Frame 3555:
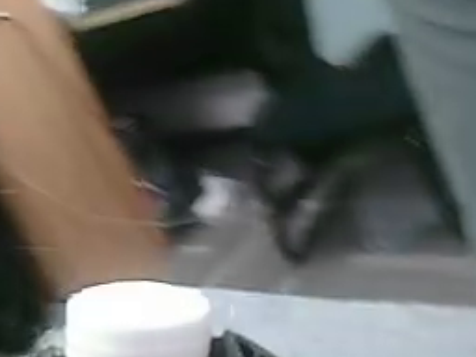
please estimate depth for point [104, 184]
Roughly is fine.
Approx. 2.1 metres
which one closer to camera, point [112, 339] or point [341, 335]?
Point [112, 339]
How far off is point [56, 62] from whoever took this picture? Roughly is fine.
Approx. 2.0 metres
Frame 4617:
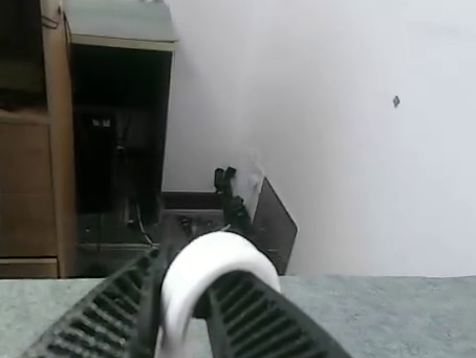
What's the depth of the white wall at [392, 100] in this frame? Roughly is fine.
Approx. 0.9 metres
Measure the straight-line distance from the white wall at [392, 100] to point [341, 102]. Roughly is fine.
Approx. 0.2 metres
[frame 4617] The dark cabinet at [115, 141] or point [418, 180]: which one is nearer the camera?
Point [418, 180]
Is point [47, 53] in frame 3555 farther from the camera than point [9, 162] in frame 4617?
Yes
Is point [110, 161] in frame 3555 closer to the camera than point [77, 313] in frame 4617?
No
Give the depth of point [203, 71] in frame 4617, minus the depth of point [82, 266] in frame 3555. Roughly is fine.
-0.6 metres
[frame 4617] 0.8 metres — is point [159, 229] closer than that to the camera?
No
